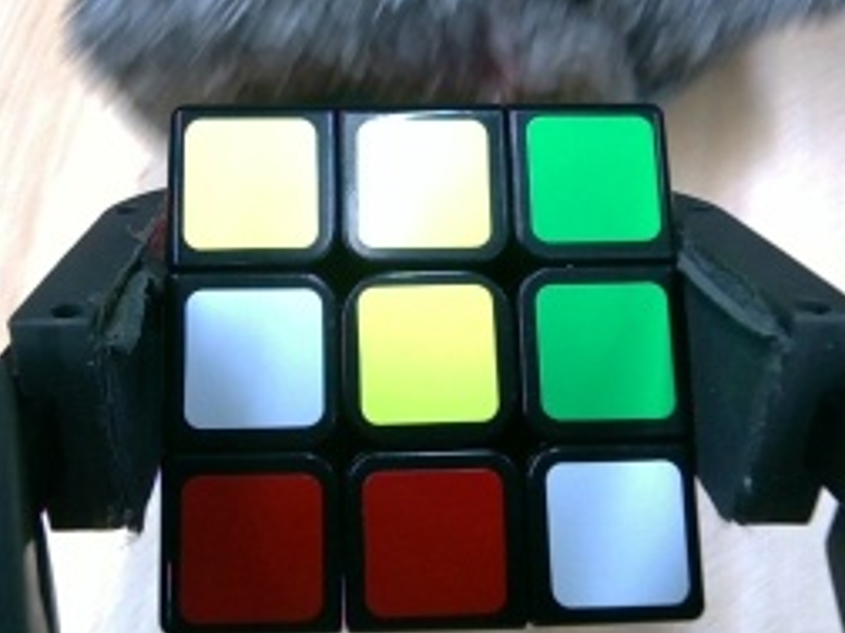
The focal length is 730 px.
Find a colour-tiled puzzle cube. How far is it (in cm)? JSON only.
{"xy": [430, 477], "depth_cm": 8.2}
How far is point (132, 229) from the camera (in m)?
0.091
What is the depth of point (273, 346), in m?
0.085
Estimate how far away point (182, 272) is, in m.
0.087
